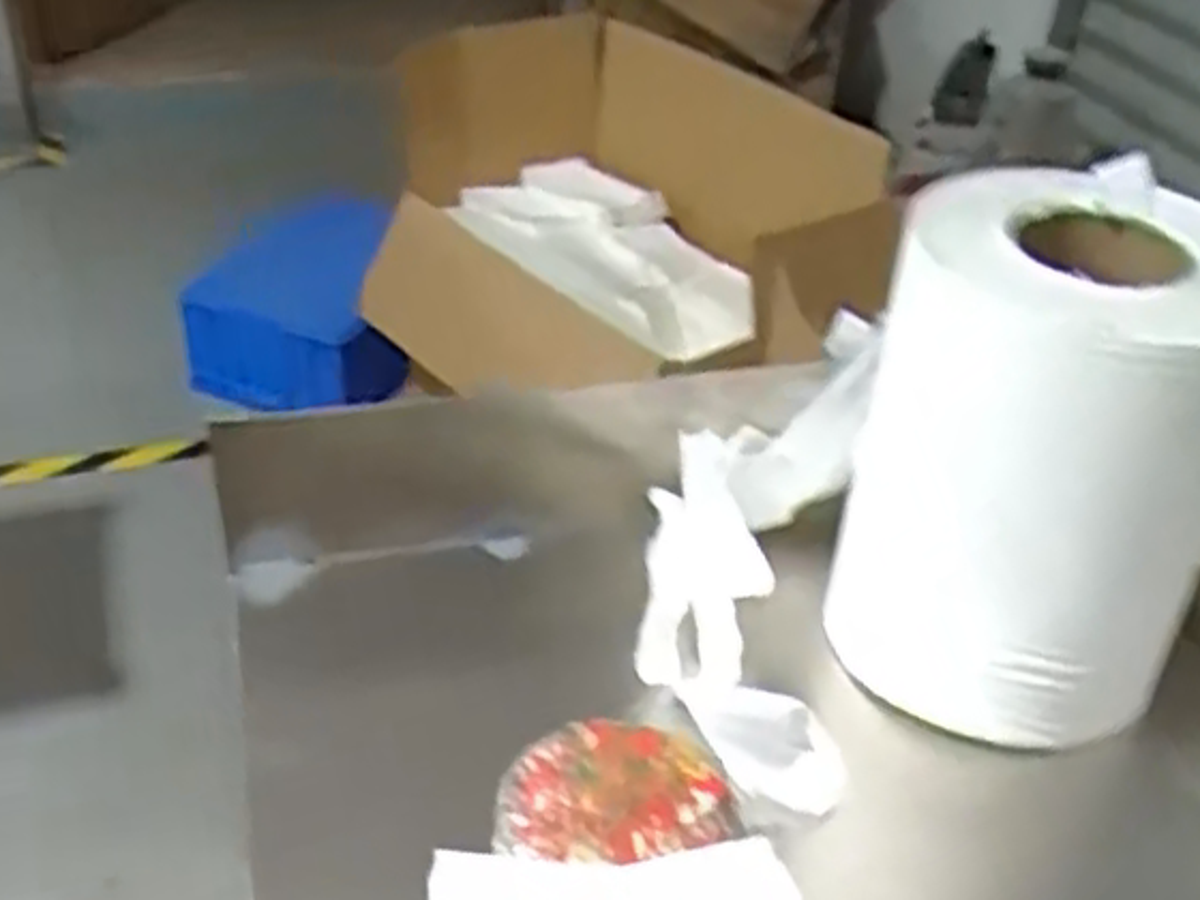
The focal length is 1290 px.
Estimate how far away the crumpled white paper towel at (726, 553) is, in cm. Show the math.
Endpoints: (838, 312), (799, 824)
Real size ≈ 27.1 cm
Apparent size = √((838 - 799)² + (824 - 312)²) = 513 px
Distance from the camera = focal length × real size / apparent size = 1290 × 27.1 / 513 = 68.1 cm
